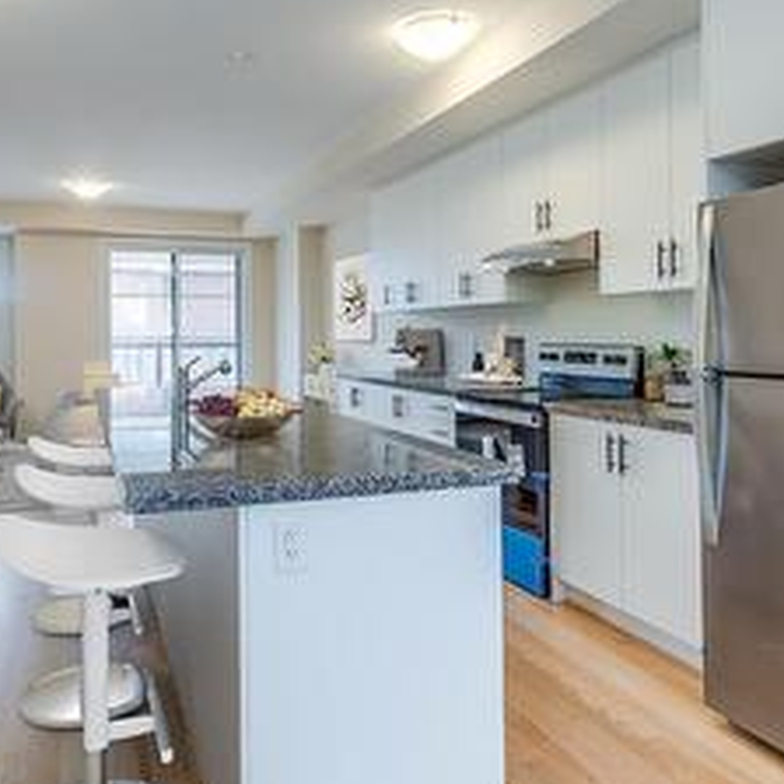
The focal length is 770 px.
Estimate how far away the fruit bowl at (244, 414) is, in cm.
234.4
